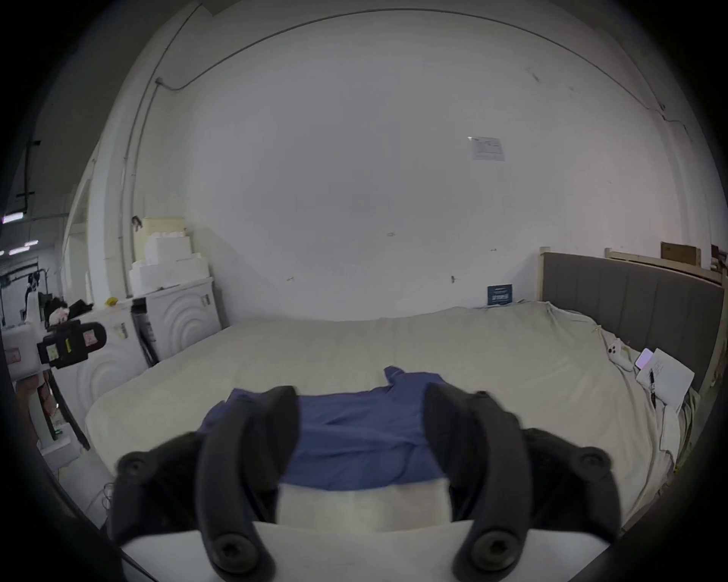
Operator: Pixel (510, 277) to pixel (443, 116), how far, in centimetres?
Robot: around 107.8 centimetres
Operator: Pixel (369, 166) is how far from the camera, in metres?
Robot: around 1.106 metres
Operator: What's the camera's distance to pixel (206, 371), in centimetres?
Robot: around 65.7 centimetres
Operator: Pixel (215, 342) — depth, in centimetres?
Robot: around 94.1 centimetres
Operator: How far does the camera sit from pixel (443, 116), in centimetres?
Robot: around 98.1 centimetres
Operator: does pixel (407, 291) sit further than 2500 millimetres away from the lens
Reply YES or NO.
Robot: NO
